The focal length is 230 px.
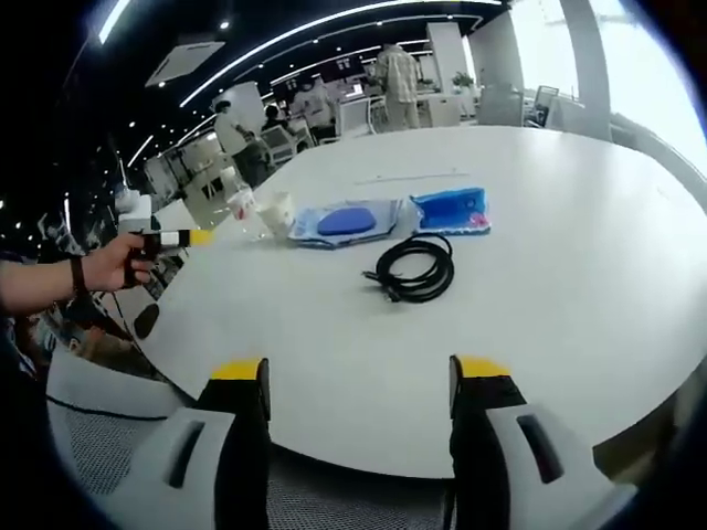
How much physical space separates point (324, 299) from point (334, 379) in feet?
0.377

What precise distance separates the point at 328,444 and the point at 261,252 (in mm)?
376

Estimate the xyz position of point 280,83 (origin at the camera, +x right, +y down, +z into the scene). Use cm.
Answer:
(-121.9, -281.2, 274.4)

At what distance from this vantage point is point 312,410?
0.195m

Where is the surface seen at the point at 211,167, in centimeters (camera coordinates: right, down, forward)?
(-320.5, -207.2, 410.9)

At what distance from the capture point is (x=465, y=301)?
0.245 metres

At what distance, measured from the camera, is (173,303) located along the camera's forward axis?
40.2 centimetres

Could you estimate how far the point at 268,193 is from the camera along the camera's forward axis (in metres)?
0.718

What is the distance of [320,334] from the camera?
0.266 meters

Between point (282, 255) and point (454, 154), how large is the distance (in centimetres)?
55.8

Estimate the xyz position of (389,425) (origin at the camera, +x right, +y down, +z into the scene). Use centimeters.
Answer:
(2.8, 14.6, 16.9)

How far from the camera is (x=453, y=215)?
1.153 feet

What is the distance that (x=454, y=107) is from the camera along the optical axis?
2282mm

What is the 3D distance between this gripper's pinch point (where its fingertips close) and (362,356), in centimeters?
11.3

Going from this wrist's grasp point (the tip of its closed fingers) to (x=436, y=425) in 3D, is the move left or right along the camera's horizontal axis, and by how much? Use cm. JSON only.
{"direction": "right", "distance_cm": 5.8}

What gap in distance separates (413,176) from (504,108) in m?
2.021

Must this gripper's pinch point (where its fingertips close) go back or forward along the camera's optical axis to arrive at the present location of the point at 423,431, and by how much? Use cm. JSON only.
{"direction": "forward", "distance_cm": 2.9}

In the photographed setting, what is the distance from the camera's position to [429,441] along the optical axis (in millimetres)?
148

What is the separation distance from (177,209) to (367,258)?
6.673 feet

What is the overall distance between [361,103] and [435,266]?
2.366 m

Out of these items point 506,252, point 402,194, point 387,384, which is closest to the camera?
point 387,384

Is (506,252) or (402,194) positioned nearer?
(506,252)

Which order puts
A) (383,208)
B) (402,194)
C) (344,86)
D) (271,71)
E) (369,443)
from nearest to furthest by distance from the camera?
(369,443), (383,208), (402,194), (344,86), (271,71)

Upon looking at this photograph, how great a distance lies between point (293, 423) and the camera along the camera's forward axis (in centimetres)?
18.6

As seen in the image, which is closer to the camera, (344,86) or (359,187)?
(359,187)

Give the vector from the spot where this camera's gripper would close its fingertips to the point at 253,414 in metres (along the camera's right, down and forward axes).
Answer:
(-0.047, -0.003, -0.066)

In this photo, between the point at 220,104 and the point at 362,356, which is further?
the point at 220,104
